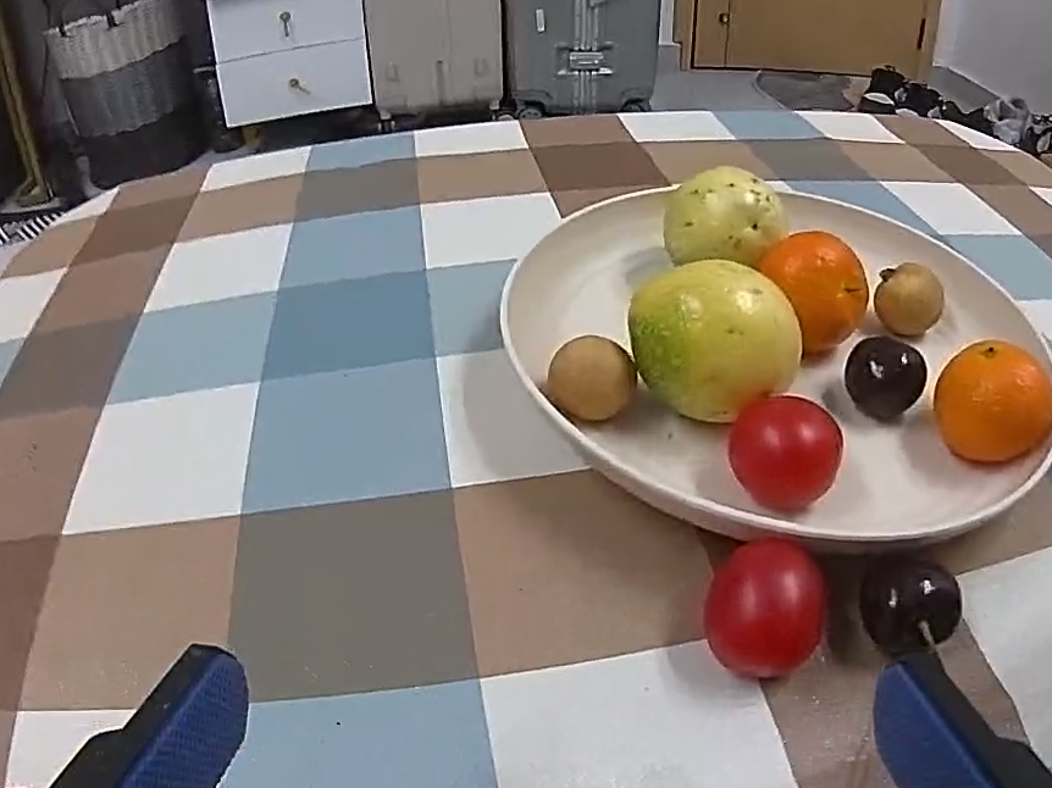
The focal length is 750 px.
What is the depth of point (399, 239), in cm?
38.8
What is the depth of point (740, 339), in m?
0.240
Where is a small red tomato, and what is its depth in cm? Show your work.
Pixel: (785, 444)
Edge pixels: (744, 408), (826, 490)
Size in pixels = √((826 - 744)² + (490 - 408)²) = 116 px
Actual size ≈ 3.7 cm
Distance = focal length × actual size / size in pixels = 750 × 3.7 / 116 = 23.9 cm
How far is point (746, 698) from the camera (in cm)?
19.7
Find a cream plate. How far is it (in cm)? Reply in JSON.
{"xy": [900, 488], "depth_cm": 25.0}
